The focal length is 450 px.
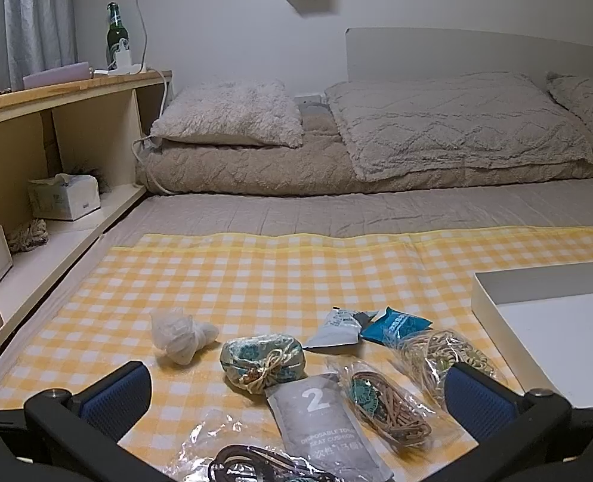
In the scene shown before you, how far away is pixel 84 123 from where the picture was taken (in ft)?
3.48

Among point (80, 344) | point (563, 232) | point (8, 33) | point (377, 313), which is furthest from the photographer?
point (8, 33)

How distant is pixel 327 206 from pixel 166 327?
60.5cm

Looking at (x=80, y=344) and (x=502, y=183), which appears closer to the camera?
(x=80, y=344)

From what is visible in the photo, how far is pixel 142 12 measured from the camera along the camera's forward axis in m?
1.28

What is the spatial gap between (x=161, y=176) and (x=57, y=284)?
1.598ft

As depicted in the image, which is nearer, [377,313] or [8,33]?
[377,313]

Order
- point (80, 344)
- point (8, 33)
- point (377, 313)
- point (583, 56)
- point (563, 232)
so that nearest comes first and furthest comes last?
point (80, 344) → point (377, 313) → point (563, 232) → point (8, 33) → point (583, 56)

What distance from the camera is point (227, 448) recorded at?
339 millimetres

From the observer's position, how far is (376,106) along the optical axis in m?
1.17

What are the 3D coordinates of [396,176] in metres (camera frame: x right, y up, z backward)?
(0.244, 0.159, -1.062)

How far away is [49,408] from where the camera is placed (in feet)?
0.27

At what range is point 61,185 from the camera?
85.8 cm

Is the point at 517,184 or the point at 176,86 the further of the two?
the point at 176,86

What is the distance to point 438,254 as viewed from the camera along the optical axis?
28.60 inches

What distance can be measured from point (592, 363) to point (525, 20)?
133.8 cm

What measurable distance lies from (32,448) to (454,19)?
5.103 ft

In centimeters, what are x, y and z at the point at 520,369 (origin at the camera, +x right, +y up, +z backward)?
(23.0, -13.0, -40.2)

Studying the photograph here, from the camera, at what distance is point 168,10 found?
4.194 ft

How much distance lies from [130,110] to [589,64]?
5.184 feet

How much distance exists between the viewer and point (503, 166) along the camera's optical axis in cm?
106.1

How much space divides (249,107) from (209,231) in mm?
403

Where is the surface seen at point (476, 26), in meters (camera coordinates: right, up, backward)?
(0.604, 0.733, -1.293)
